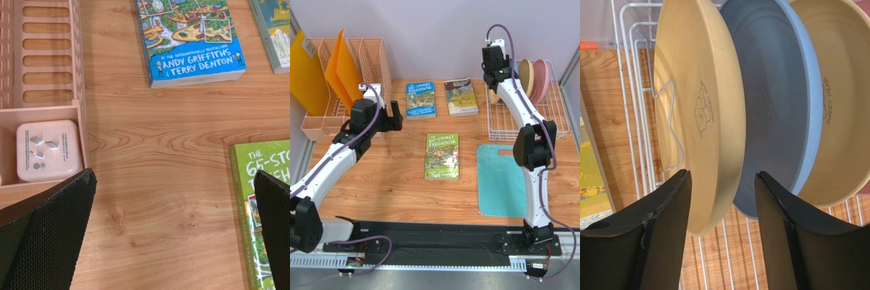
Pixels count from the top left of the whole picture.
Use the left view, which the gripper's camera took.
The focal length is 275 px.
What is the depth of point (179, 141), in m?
0.360
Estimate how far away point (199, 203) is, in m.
0.347
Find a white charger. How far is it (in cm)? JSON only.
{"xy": [47, 150], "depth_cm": 26.3}
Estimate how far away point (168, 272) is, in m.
0.320
